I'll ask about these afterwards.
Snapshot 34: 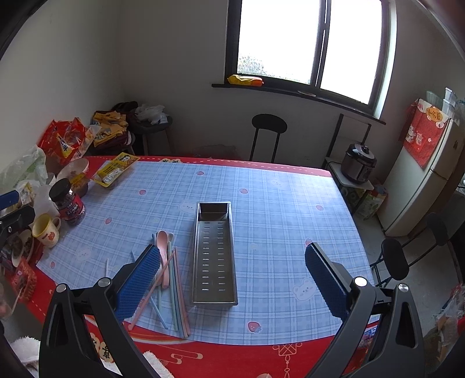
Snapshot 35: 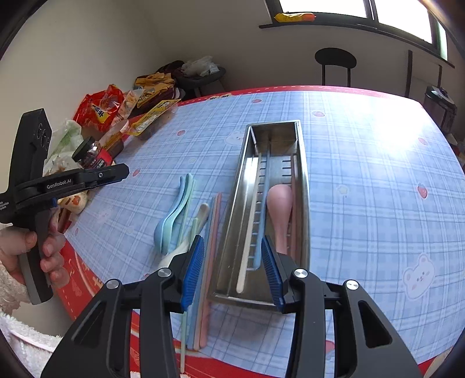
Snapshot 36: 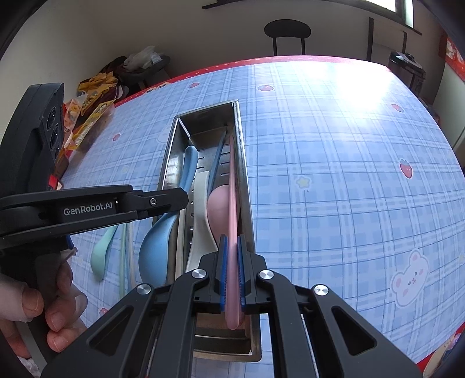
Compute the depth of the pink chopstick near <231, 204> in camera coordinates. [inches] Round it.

around 6 inches

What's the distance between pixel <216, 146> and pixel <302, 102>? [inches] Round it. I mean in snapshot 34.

around 31 inches

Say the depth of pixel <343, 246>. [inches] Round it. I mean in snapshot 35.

around 7 inches

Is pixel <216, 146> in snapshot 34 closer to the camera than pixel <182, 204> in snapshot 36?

nope

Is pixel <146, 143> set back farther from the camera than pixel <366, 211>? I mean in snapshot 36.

yep

